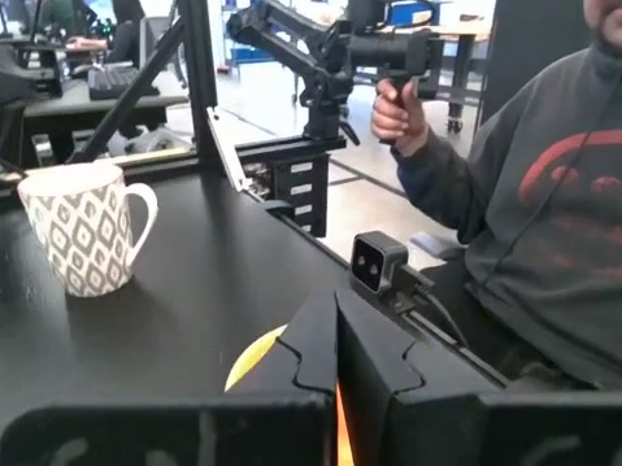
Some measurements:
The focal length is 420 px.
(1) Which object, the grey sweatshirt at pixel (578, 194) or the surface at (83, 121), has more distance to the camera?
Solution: Of the grey sweatshirt at pixel (578, 194) and the surface at (83, 121), the more distant from the viewpoint is the surface at (83, 121).
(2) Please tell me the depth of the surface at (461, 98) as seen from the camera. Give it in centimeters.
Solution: The range from the camera to the surface at (461, 98) is 392.0cm.
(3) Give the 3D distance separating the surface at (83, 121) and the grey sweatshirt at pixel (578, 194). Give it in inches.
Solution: The distance separating the surface at (83, 121) and the grey sweatshirt at pixel (578, 194) is roughly 39.4in.
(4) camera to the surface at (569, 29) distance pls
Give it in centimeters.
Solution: The camera is separated from the surface at (569, 29) by 115.8cm.
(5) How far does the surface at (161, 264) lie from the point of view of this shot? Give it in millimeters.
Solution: Relative to the camera, the surface at (161, 264) sits at a depth of 434mm.
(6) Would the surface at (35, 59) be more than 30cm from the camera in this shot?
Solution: Yes.
